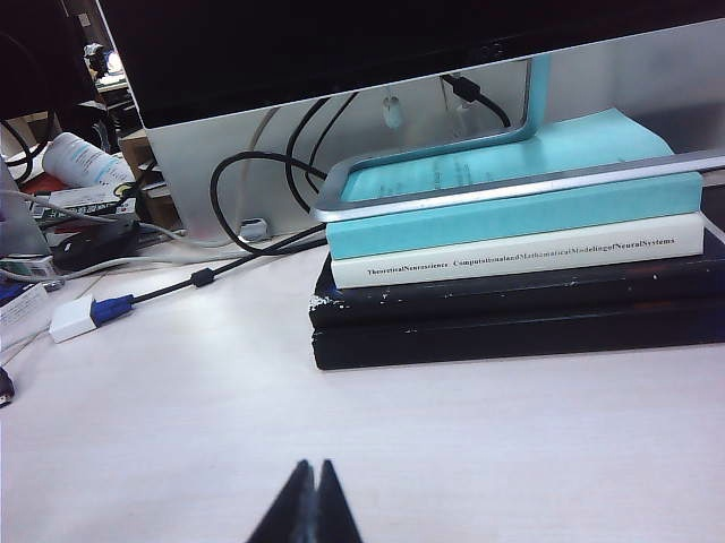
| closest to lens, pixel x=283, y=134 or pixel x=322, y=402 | pixel x=322, y=402 |
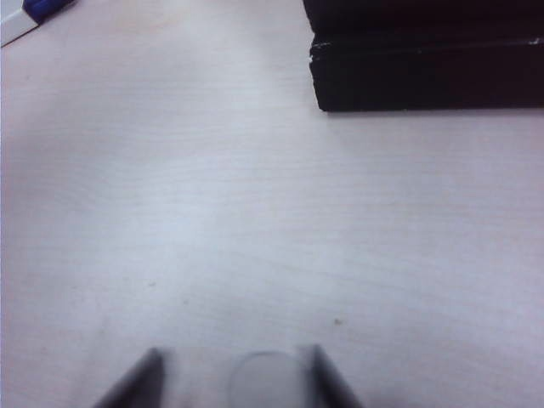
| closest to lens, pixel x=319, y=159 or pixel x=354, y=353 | pixel x=354, y=353 |
